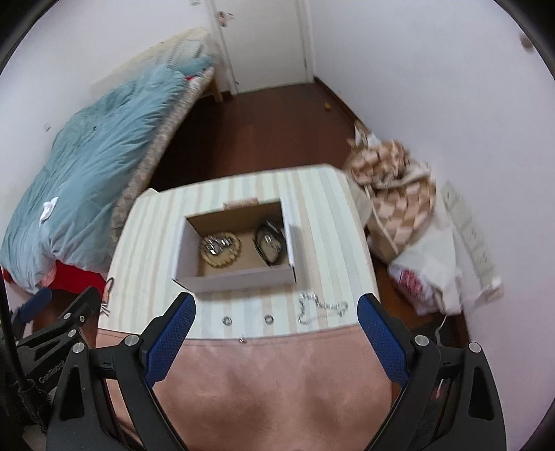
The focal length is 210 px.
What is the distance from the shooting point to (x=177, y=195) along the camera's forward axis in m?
0.500

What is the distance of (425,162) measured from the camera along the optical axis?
691 mm

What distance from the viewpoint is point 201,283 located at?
0.305m

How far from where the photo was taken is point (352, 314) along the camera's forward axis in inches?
11.70

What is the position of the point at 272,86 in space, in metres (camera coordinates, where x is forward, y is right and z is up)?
(1.994, -0.033, 1.687)

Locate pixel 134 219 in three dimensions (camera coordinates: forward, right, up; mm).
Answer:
(486, -381, 45)

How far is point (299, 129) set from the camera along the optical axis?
1.388 metres

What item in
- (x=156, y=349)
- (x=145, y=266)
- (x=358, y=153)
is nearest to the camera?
(x=156, y=349)

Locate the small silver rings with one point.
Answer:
(268,318)

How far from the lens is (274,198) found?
1.453 ft

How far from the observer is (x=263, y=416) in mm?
230

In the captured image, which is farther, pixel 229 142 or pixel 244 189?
pixel 229 142

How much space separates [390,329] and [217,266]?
1.097 feet

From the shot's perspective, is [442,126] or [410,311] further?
[410,311]

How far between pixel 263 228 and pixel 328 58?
1.853 metres

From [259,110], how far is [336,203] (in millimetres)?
1637

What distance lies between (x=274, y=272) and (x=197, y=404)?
0.255m

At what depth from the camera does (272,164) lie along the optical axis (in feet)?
3.961
